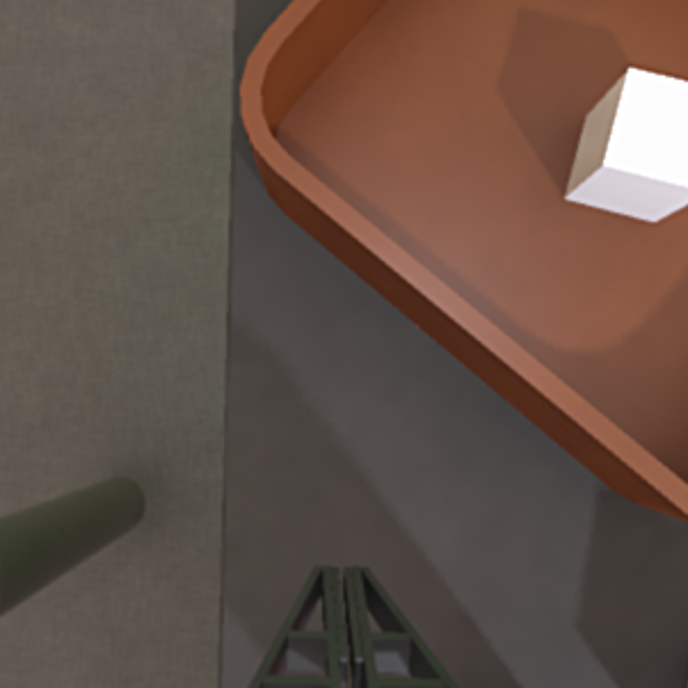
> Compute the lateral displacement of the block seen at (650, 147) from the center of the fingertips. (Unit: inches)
right: 4.5 in
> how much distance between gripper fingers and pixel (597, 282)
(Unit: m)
0.184 m
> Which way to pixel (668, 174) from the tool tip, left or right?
right
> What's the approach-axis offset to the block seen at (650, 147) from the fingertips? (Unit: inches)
4.9 in
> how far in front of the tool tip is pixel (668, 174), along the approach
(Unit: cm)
12.1 cm
